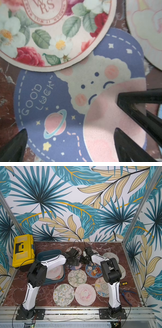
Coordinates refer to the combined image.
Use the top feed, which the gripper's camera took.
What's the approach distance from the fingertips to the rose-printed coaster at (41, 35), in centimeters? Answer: around 6.6 cm
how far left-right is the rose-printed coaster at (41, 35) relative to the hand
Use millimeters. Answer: left 36 mm
